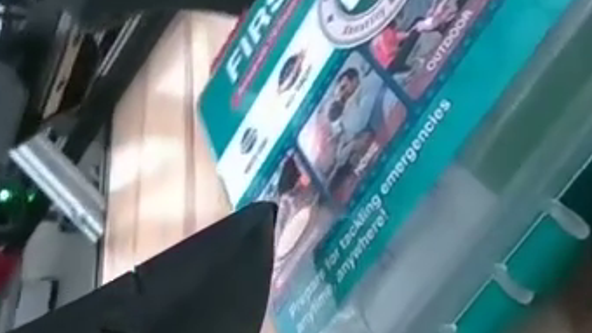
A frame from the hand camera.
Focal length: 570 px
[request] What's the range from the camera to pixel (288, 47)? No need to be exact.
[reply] Around 15 cm.
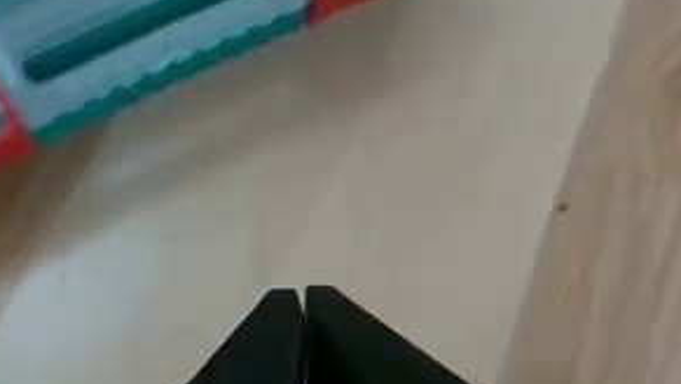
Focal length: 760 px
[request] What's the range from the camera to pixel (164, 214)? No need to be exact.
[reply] Around 15 cm.
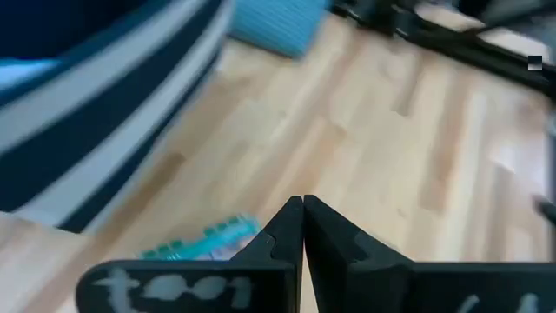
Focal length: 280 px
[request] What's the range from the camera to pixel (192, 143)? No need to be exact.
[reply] Around 42 cm.
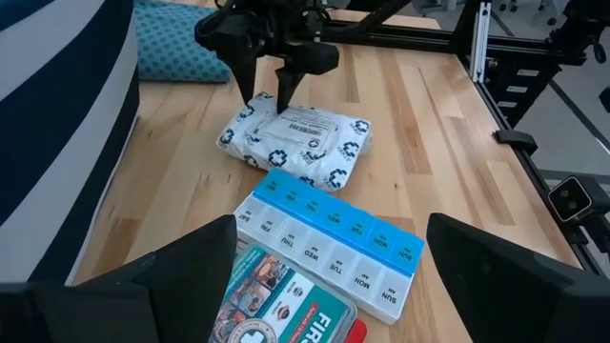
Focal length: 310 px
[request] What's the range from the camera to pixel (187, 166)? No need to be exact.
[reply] Around 40 cm.
